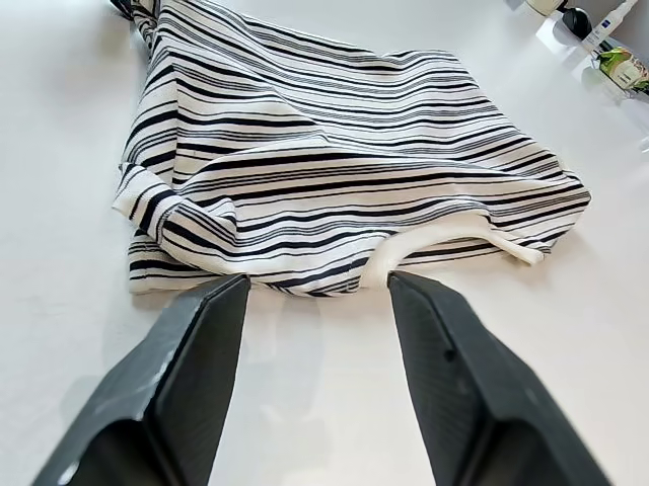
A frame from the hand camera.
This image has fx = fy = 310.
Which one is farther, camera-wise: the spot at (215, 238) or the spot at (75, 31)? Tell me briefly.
The spot at (75, 31) sits farther back.
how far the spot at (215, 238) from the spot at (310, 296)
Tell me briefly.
Estimated: 5.5 centimeters.
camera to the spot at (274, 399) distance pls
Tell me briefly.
Around 13.3 centimeters.
